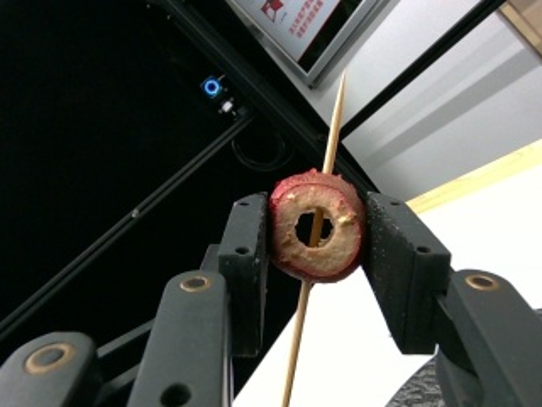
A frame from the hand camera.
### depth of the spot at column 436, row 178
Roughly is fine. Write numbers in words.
One hundred seventy-two centimetres.

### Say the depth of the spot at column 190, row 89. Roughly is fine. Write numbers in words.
One hundred fifty-four centimetres.

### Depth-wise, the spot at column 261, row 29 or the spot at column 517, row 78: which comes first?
The spot at column 517, row 78.

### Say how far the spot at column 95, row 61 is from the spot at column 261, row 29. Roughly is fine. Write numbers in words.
Seventy-eight centimetres.

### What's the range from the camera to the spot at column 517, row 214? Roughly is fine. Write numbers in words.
Thirty-one centimetres.

